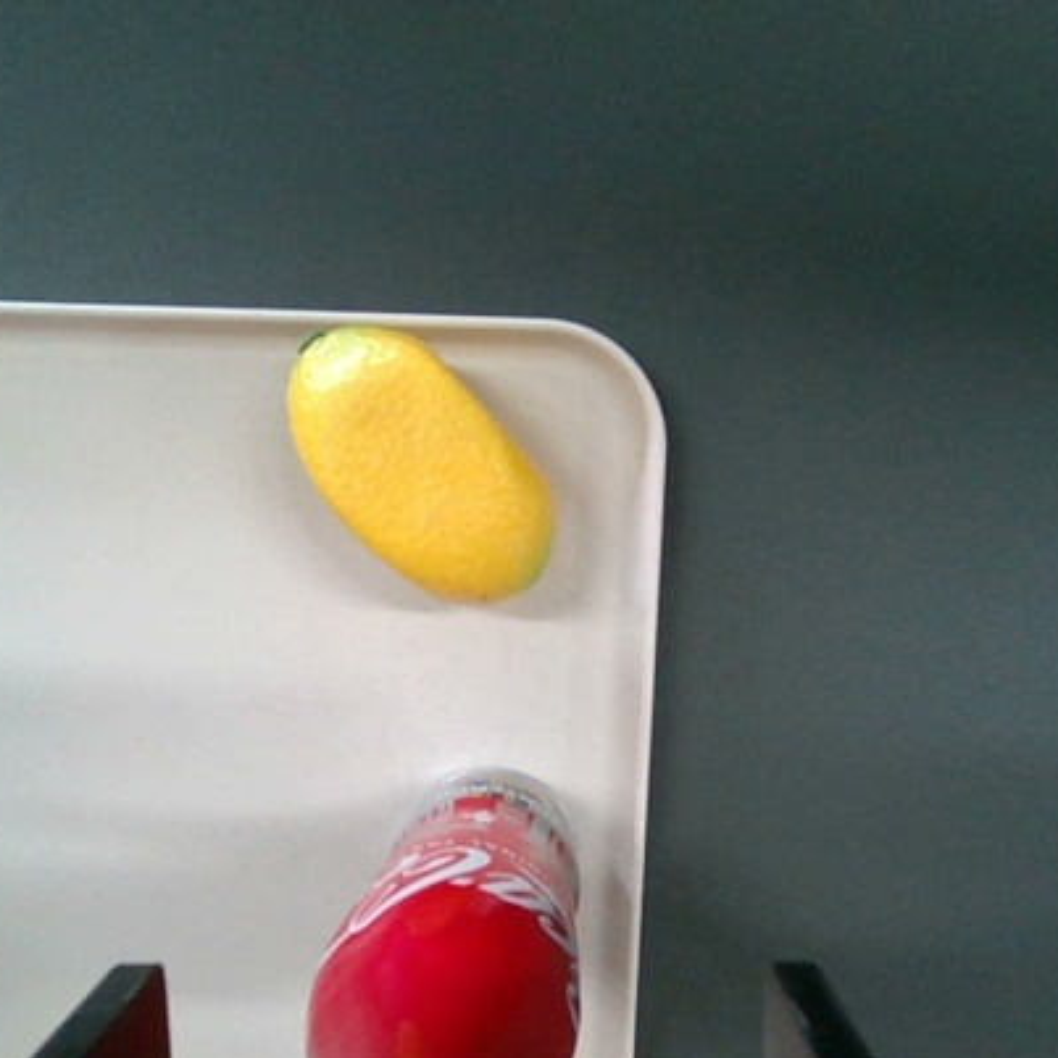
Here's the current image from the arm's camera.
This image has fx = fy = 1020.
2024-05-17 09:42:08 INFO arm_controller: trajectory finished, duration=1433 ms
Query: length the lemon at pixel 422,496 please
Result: About 8.4 centimeters, I think.
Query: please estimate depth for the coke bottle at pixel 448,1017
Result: Around 16.1 centimeters.
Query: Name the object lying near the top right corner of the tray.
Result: a yellow lemon
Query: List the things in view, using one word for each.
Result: fruit, container, tray, table, gripper
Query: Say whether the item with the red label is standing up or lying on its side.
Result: standing up
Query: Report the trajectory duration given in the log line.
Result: The trajectory duration was 1433 ms.
